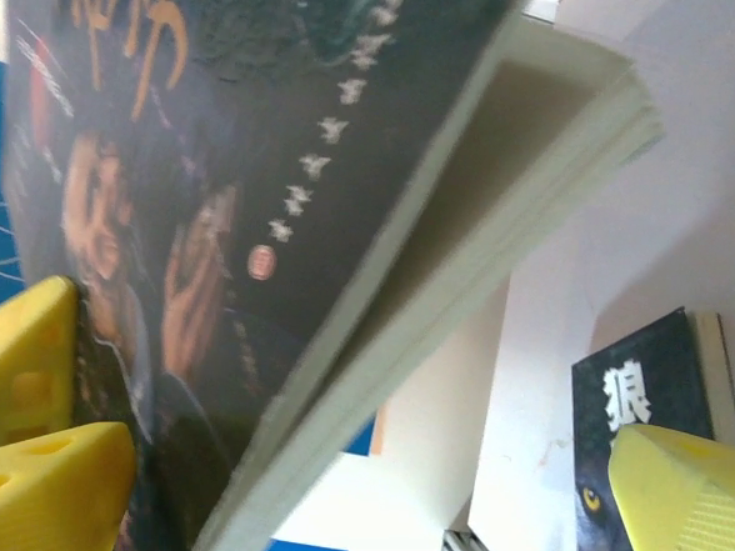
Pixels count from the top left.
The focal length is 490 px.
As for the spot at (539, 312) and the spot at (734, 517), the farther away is the spot at (539, 312).
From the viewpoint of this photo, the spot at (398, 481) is 65.6 cm away.
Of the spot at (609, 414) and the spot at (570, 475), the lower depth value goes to the spot at (609, 414).
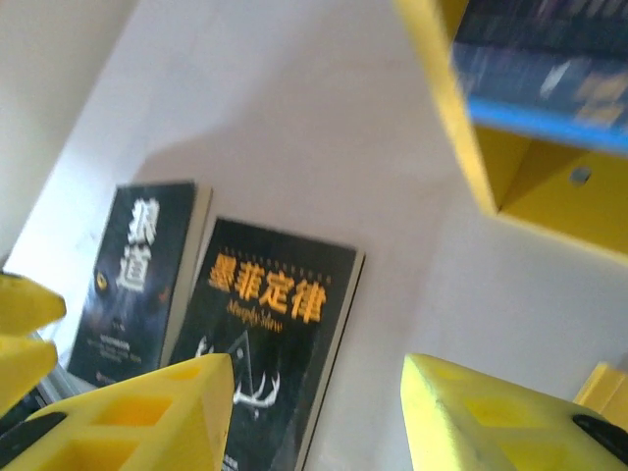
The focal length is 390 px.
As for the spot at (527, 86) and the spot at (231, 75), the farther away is the spot at (231, 75).
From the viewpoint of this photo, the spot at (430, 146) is 28.2 cm away.
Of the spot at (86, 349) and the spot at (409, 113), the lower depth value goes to the spot at (409, 113).
